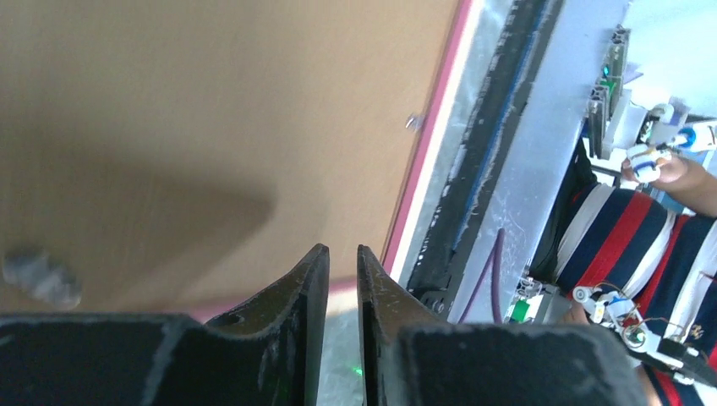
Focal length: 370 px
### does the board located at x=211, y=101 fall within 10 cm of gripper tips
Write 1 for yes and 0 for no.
1

